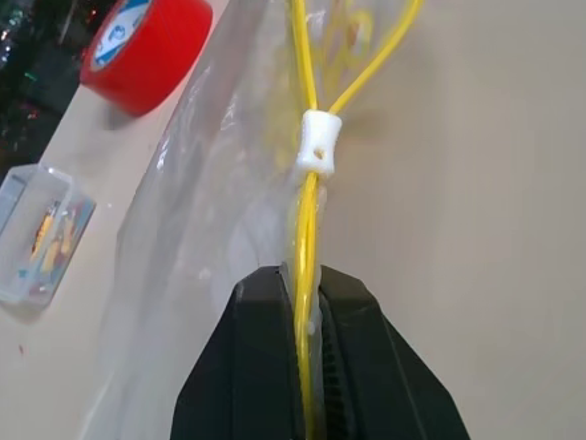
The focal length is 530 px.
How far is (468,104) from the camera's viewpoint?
181 mm

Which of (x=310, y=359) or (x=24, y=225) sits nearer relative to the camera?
(x=310, y=359)

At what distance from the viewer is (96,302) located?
1.013ft

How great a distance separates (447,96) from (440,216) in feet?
0.15

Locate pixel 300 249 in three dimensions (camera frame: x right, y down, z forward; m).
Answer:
(0.001, 0.005, 0.084)

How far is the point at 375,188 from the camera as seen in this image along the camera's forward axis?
0.628 ft

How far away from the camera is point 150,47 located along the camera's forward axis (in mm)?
361

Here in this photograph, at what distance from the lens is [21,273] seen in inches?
15.54

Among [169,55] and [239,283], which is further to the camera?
[169,55]

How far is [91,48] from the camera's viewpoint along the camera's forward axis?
1.361 ft

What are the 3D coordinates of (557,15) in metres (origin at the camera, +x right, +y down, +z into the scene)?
(0.082, -0.064, 0.174)

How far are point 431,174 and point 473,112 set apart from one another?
0.02m

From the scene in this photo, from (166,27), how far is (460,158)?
0.26 m

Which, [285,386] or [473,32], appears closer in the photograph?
[285,386]

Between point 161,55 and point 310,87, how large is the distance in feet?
0.94

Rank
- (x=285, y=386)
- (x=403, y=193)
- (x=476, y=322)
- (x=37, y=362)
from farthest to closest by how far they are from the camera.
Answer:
1. (x=37, y=362)
2. (x=403, y=193)
3. (x=476, y=322)
4. (x=285, y=386)

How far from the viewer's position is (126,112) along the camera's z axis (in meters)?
0.41

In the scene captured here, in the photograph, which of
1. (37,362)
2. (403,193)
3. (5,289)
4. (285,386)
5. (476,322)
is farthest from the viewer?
(5,289)

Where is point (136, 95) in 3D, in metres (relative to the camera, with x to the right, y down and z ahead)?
(-0.115, -0.092, 0.381)

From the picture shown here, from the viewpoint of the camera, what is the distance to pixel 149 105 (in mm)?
386

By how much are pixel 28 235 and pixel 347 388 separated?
1.366 ft

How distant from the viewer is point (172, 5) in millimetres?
362

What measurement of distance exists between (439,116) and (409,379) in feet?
0.45
